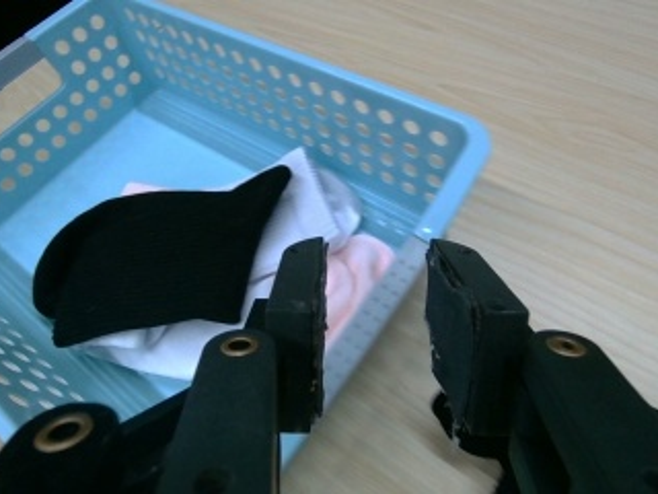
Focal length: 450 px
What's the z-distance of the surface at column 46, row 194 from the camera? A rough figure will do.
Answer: 33 cm
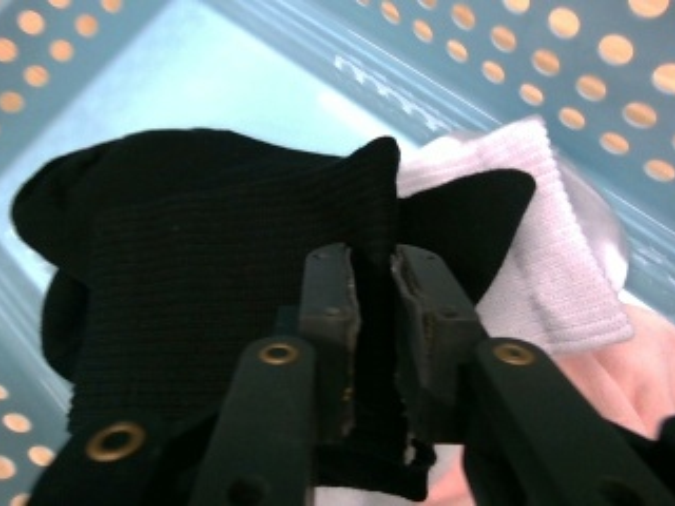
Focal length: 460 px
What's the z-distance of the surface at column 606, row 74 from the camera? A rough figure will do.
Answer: 13 cm
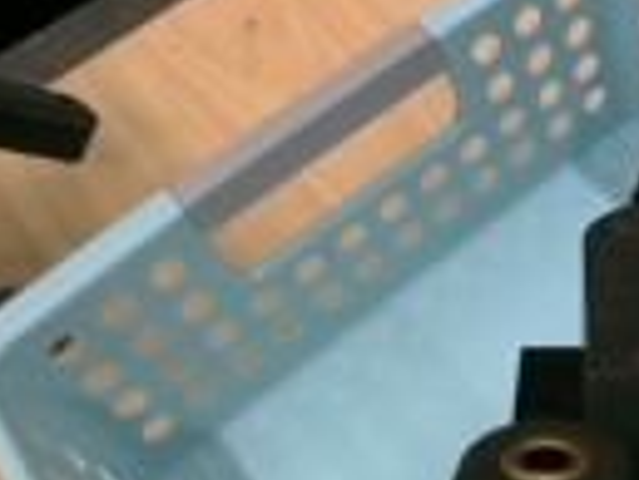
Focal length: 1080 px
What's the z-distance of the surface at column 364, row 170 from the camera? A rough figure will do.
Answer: 38 cm
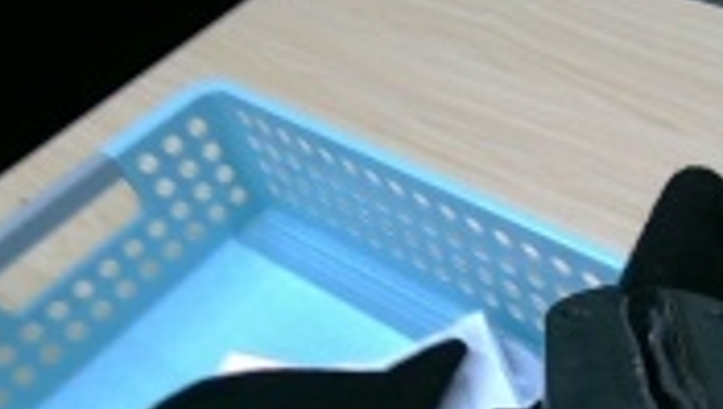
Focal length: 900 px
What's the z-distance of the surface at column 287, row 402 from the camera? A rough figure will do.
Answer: 38 cm
